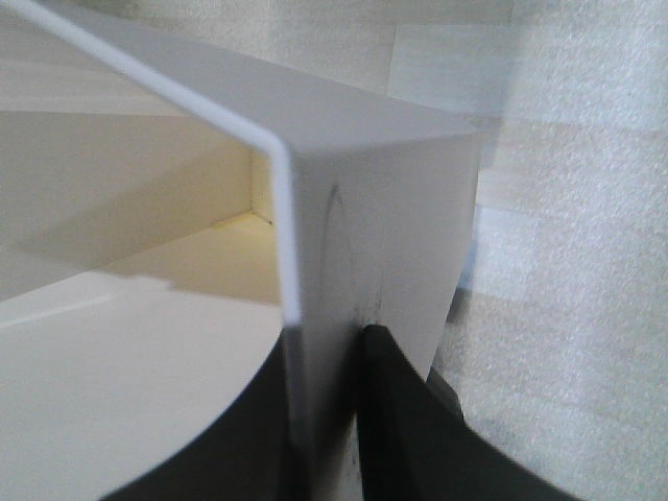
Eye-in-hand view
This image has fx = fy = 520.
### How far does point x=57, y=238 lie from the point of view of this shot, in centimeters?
40.8 cm

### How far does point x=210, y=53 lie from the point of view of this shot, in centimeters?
15.3 cm

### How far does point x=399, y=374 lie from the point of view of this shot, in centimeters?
9.3 cm

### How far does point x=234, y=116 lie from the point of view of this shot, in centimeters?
8.4 cm

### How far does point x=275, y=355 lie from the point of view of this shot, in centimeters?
9.7 cm

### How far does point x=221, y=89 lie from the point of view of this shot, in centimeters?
10.1 cm

